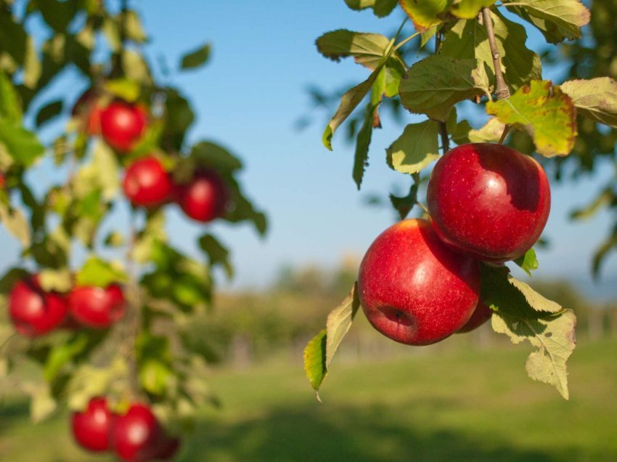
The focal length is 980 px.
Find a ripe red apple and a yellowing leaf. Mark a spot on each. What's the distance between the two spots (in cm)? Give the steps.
Ripe red apple: at (416, 285), depth ~ 61.9 cm
Yellowing leaf: at (540, 116), depth ~ 51.8 cm
Offset across the image ~ 11.0 cm
Depth offset = 61.9 - 51.8 = 10.1 cm
Total distance = sqrt(offset across the image**2 + depth offset**2) = sqrt(11.0**2 + 10.1**2) = 14.9 cm
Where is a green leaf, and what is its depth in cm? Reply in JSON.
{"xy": [531, 325], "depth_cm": 60.9}
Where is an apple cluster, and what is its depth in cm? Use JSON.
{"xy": [454, 243], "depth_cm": 59.7}
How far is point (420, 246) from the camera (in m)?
0.627
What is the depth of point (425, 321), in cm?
62.1
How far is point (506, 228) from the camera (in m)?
0.575
